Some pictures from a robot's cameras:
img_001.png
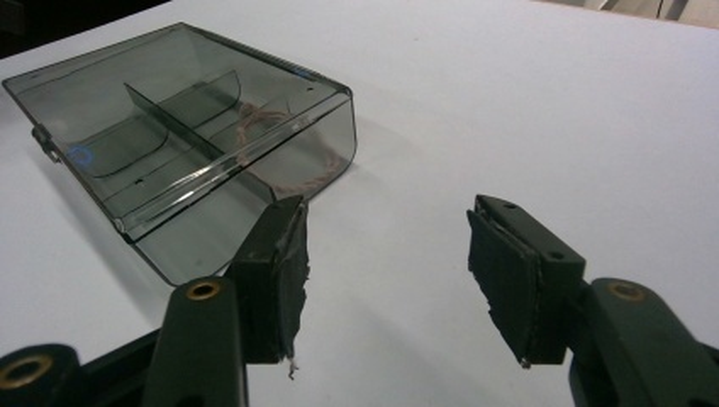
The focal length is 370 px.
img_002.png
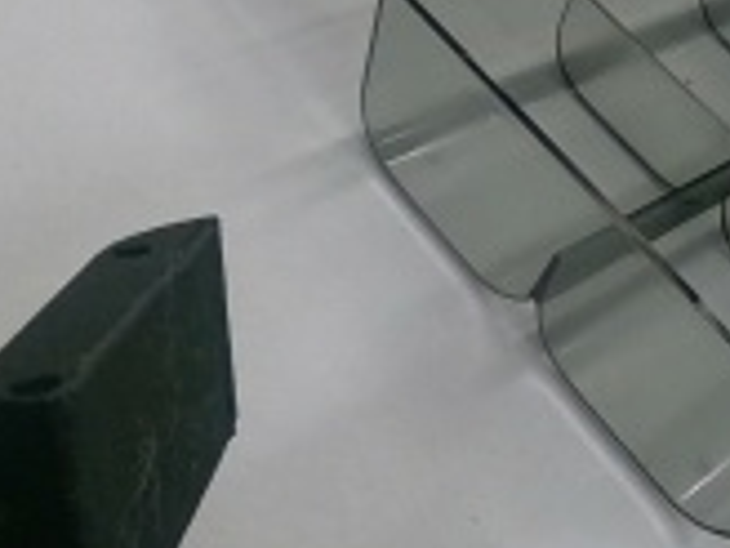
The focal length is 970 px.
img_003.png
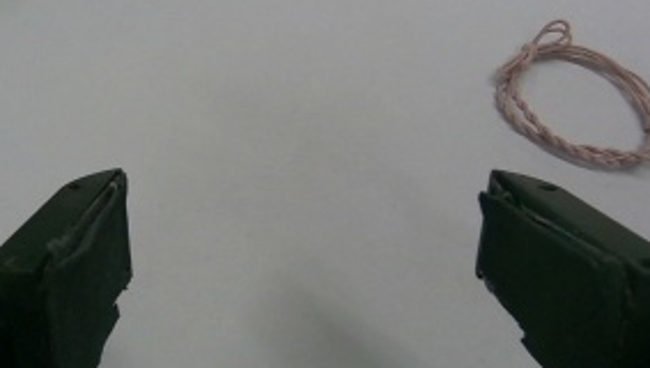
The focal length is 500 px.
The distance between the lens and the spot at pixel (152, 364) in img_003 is 129 millimetres.
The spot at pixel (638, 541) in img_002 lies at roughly 175 millimetres from the camera.
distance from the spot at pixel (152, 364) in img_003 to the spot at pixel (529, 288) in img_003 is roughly 95 millimetres
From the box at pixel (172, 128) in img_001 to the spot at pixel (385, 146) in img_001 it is 142 millimetres.
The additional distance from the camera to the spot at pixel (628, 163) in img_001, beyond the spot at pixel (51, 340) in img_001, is 37 millimetres.
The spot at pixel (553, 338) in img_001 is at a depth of 73 millimetres.
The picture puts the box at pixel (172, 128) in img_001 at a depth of 244 millimetres.
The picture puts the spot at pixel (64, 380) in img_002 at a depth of 76 millimetres.
